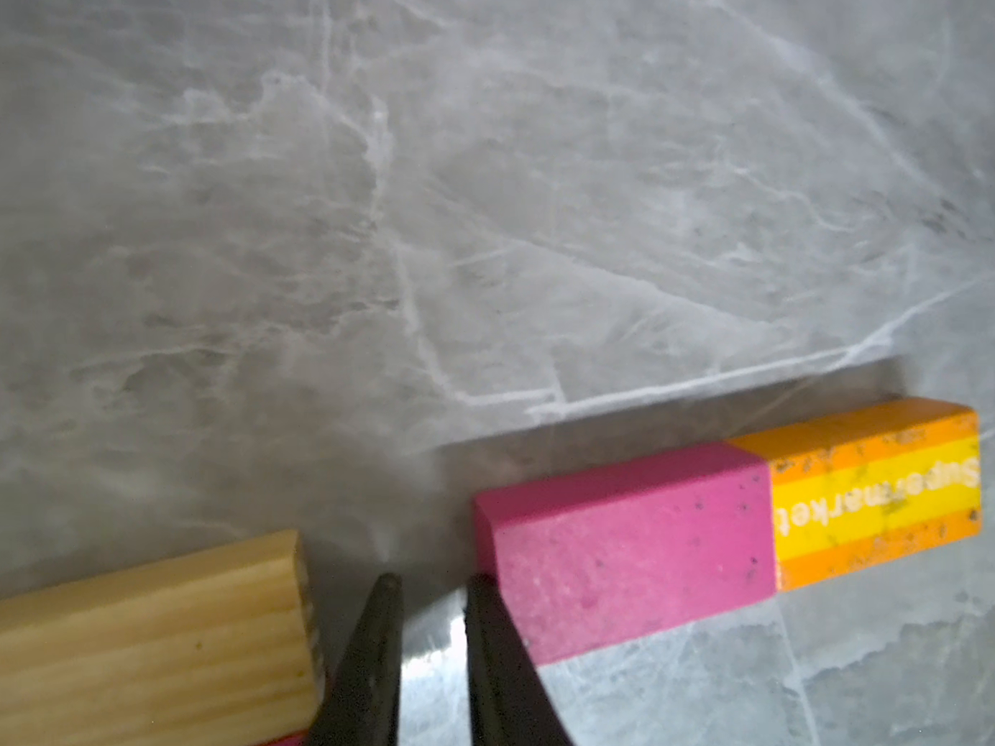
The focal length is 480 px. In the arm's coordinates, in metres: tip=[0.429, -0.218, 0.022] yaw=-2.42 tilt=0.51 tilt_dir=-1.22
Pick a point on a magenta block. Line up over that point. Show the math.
Magenta block: pixel (627, 563)
Where the gripper would land: (426, 587)
Error right in the image ≈ 0.036 m
Error up in the image ≈ 0.008 m
Image right, in the arm's axes = (cos(yaw), sin(yaw)) = (cos(-2.42), sin(-2.42)) = (-0.751, -0.661)
Image up, in the arm's axes = (-sin(yaw), cos(yaw)) = (0.661, -0.751)
Move = error right * image right + error up * image up = 0.036 * (-0.751, -0.661) + 0.008 * (0.661, -0.751) = (-0.022, -0.030) m
Goal = tip + move = (0.429, -0.218) + (-0.022, -0.030) = (0.407, -0.248) m
Length of the move = sqrt((-0.022)^2 + (-0.030)^2) = 0.037 m
Lined up before the move (within 0.02 m)? 0.037 >= 0.02, so no
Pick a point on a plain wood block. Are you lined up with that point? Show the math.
Plain wood block: pixel (111, 652)
Where the gripper would land: (426, 587)
Error right in the image ≈ -0.055 m
Error up in the image ≈ 0.001 m
Image right, in the arm's axes = (cos(yaw), sin(yaw)) = (cos(-2.42), sin(-2.42)) = (-0.751, -0.661)
Image up, in the arm's axes = (-sin(yaw), cos(yaw)) = (0.661, -0.751)
Move = error right * image right + error up * image up = -0.055 * (-0.751, -0.661) + 0.001 * (0.661, -0.751) = (0.042, 0.036) m
Goal = tip + move = (0.429, -0.218) + (0.042, 0.036) = (0.471, -0.182) m
Length of the move = sqrt(0.042^2 + 0.036^2) = 0.055 m
Lined up (within 0.02 m)? 0.055 >= 0.02, so no
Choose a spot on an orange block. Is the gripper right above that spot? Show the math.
Orange block: pixel (872, 496)
Where the gripper would land: (426, 587)
Error right in the image ≈ 0.096 m
Error up in the image ≈ 0.015 m
Image right, in the arm's axes = (cos(yaw), sin(yaw)) = (cos(-2.42), sin(-2.42)) = (-0.751, -0.661)
Image up, in the arm's axes = (-sin(yaw), cos(yaw)) = (0.661, -0.751)
Move = error right * image right + error up * image up = 0.096 * (-0.751, -0.661) + 0.015 * (0.661, -0.751) = (-0.062, -0.075) m
Goal = tip + move = (0.429, -0.218) + (-0.062, -0.075) = (0.367, -0.293) m
Length of the move = sqrt((-0.062)^2 + (-0.075)^2) = 0.097 m
Lined up (within 0.02 m)? 0.097 >= 0.02, so no
